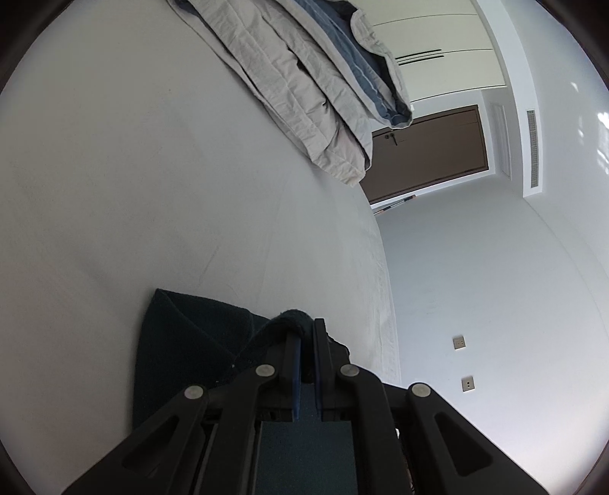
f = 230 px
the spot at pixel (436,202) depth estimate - 2359 mm.
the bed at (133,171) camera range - 134 mm.
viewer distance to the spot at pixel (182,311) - 143 mm.
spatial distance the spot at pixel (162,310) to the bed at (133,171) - 110 mm.
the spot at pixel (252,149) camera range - 310 mm.
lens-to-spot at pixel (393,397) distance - 67 mm.
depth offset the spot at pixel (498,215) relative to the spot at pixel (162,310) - 1641 mm.
